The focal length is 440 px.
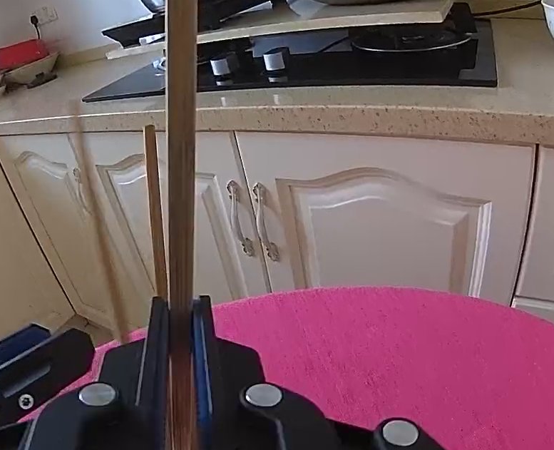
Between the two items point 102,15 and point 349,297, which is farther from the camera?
point 102,15

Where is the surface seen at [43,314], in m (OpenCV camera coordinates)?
(-0.706, 0.287, 1.198)

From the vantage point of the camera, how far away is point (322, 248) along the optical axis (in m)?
0.639

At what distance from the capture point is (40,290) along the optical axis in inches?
46.36

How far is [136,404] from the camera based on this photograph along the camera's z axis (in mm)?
75

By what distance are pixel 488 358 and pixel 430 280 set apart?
307 millimetres

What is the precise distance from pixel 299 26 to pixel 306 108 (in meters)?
0.164

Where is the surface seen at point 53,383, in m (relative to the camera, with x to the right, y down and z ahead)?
(-0.068, 0.052, 0.120)

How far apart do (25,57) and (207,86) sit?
1.084 m

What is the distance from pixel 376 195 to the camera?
1.783 feet

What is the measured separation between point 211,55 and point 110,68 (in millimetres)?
491

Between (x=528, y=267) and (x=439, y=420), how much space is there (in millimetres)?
327

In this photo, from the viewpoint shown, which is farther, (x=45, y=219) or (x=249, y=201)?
(x=45, y=219)

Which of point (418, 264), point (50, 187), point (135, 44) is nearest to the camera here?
point (418, 264)

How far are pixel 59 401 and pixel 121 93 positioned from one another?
0.768 m

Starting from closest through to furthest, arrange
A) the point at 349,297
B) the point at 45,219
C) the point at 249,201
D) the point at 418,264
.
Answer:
the point at 349,297
the point at 418,264
the point at 249,201
the point at 45,219

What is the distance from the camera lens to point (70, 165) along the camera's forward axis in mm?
829

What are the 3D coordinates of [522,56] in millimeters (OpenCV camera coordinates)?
(367, -227, 530)

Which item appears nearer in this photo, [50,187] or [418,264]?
[418,264]

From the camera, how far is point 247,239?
70.2cm

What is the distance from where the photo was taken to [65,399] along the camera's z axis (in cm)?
7.0

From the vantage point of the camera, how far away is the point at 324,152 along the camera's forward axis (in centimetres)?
53.9

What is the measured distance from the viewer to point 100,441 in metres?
0.066
